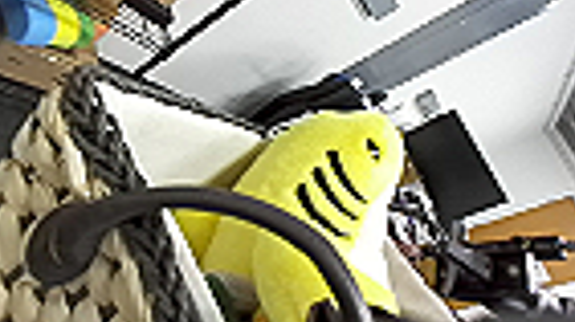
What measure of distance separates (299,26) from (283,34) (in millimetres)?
84

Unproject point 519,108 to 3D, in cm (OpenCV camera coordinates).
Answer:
(210.5, -48.2, 339.5)

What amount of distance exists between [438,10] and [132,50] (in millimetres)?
1460

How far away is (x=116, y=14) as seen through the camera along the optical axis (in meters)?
0.99

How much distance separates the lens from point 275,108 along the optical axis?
190.3 cm

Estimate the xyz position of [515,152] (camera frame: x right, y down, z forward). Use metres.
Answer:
(2.557, -0.092, 4.197)

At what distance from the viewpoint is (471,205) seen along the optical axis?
199.6 cm

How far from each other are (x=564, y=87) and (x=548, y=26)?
4.067ft

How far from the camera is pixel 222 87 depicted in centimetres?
194.8

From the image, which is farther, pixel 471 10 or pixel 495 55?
pixel 495 55

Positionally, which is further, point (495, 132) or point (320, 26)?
point (495, 132)

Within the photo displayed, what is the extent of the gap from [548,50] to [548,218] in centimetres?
229.3

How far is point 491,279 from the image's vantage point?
402mm

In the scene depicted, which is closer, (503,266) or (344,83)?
(503,266)

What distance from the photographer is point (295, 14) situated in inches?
62.99

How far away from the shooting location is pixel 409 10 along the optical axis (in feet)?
5.80

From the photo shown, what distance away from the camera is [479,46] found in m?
2.24
